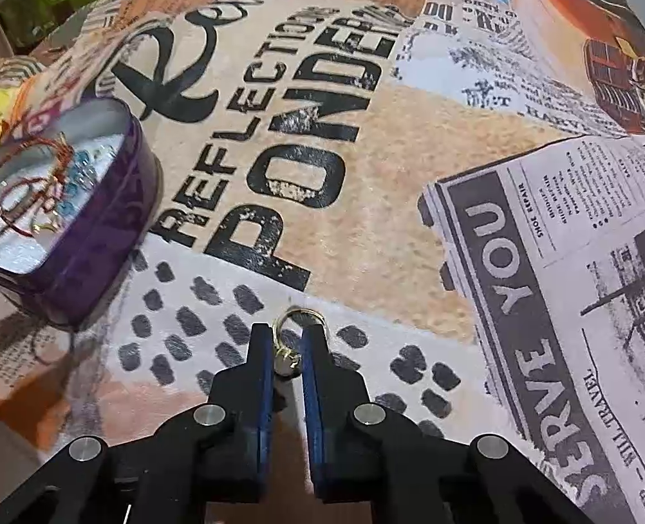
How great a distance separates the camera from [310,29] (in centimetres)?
20.3

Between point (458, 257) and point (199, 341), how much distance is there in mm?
99

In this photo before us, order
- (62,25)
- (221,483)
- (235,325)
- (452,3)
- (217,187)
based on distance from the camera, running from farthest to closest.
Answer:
1. (62,25)
2. (452,3)
3. (217,187)
4. (235,325)
5. (221,483)

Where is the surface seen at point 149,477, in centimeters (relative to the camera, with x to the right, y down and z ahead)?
(-2.9, 3.8, 5.7)

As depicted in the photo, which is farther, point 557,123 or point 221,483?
point 557,123

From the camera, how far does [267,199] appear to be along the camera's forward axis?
0.515 ft

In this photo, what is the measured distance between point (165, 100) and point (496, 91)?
0.178 metres

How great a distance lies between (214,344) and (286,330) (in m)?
0.026

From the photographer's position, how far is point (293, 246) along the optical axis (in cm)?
14.8

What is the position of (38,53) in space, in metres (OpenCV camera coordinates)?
(-0.760, -0.568, 0.766)

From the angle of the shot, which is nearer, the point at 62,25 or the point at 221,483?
the point at 221,483

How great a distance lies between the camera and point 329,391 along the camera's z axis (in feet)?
0.291

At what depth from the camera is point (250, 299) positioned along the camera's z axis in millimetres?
140

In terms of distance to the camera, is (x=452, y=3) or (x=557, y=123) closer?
(x=557, y=123)

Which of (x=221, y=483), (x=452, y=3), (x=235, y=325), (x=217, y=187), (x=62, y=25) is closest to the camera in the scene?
(x=221, y=483)

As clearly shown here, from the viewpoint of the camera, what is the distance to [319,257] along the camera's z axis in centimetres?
14.6

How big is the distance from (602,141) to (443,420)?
153mm

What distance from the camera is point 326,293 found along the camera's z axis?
0.463 feet

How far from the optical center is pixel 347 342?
0.437 feet

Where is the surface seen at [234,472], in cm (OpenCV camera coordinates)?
(-1.5, 4.0, 6.5)

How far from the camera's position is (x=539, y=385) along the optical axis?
4.78 inches

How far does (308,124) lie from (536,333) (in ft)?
0.419

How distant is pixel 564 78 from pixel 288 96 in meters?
0.266
